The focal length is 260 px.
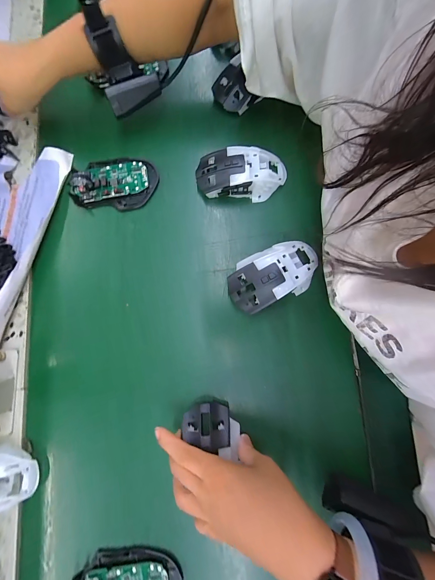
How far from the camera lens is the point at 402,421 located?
0.29 m

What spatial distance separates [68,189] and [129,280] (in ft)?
0.47

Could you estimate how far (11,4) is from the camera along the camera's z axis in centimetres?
40.9

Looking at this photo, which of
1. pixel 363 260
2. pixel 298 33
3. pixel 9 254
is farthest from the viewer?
pixel 9 254

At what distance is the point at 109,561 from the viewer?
0.28 meters

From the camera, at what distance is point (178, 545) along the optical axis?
0.28 metres

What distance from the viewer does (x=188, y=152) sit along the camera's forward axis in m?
0.40

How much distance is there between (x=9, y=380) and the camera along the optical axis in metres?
0.30

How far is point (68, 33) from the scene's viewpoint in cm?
27.0

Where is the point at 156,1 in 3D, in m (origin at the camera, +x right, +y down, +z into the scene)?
(-0.063, -0.296, 0.264)

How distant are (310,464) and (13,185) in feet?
1.67

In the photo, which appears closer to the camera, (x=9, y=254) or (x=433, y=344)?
(x=433, y=344)

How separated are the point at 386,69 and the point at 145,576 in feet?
1.60

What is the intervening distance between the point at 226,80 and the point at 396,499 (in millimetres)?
519

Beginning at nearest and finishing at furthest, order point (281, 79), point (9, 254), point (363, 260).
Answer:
point (363, 260) → point (281, 79) → point (9, 254)

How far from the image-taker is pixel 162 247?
0.36 m

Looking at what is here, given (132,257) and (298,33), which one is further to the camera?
(132,257)

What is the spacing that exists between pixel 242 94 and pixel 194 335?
336 millimetres

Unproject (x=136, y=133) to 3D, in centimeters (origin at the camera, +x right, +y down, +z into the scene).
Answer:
(-12.4, -23.9, 39.3)

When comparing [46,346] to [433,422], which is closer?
[433,422]

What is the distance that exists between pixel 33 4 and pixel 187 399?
63.8 centimetres

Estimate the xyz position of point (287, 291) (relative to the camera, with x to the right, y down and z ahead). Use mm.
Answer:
(79, 2, 288)

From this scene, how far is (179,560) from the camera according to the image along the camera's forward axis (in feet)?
0.92
